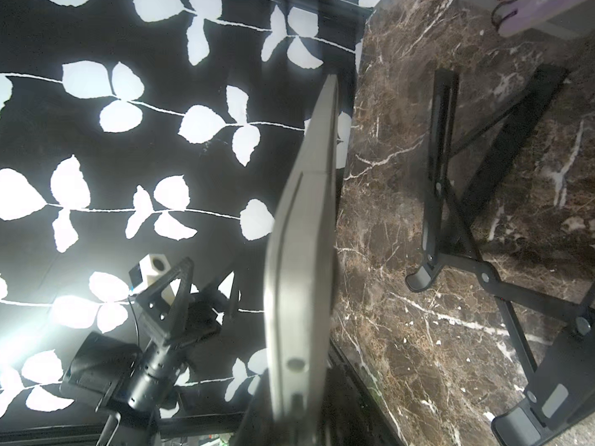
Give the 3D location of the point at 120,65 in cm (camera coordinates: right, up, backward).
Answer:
(-37.3, 31.1, -59.3)

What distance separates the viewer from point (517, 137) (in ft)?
0.94

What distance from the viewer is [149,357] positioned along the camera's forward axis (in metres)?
0.33

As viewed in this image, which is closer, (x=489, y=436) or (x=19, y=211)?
(x=489, y=436)

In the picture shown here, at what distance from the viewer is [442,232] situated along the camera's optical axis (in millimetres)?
364

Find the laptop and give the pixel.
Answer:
(298,292)

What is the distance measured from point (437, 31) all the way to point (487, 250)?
319 mm

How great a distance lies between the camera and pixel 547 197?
0.26 meters

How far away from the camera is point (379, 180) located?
1.769ft

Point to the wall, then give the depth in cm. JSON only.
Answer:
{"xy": [4, 343], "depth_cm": 61.5}

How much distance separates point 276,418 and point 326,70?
755mm

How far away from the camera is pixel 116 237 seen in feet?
2.10

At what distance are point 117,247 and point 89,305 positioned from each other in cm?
13.8

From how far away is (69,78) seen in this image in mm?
574

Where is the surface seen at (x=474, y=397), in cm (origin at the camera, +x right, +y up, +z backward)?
(19.7, -18.0, -31.2)

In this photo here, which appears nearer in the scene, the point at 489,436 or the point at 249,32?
the point at 489,436

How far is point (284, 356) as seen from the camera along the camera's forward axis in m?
0.06

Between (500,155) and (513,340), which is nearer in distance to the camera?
(513,340)

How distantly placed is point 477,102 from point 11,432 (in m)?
1.08
